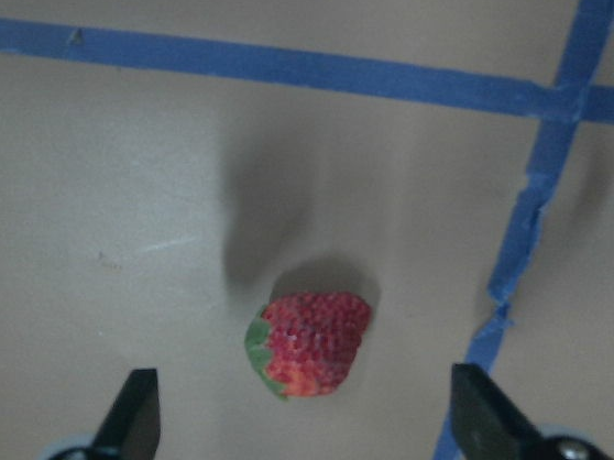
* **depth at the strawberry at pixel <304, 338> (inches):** 5.8
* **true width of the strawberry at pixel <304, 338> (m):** 0.034
